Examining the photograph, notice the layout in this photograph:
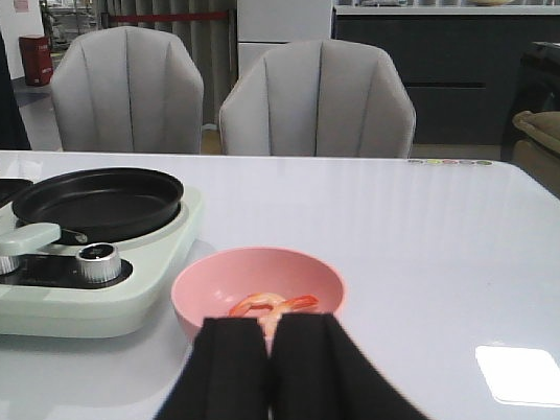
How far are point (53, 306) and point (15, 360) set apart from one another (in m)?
0.066

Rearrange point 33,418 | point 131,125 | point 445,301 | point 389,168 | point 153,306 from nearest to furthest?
point 33,418 < point 153,306 < point 445,301 < point 389,168 < point 131,125

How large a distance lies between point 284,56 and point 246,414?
1326 mm

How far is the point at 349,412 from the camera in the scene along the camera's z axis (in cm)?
8.2

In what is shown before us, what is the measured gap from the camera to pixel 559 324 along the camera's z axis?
46.3cm

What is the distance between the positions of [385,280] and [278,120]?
0.880m

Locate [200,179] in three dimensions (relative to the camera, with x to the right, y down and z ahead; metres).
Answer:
(-0.124, -0.048, 0.795)

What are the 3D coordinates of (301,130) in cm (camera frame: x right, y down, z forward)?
(5.6, -21.0, 135.8)

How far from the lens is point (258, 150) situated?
132.6 centimetres

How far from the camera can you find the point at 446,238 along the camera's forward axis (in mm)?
618

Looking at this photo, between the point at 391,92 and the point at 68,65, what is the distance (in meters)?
1.040

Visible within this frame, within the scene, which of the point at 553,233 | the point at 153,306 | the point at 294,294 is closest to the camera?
the point at 153,306

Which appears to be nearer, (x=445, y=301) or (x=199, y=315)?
(x=199, y=315)

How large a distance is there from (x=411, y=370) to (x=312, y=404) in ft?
1.111

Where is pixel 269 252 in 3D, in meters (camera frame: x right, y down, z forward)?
(-0.010, 0.037, 0.449)

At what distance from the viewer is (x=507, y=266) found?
0.556m

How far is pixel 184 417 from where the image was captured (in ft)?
0.256

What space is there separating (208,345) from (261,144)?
4.084 feet

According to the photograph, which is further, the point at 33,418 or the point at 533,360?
the point at 533,360

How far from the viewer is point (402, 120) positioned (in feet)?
3.982

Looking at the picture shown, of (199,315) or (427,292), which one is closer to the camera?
(199,315)

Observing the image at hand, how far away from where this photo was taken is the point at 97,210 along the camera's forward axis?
532 mm

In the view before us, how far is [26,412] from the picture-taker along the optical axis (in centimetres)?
34.6
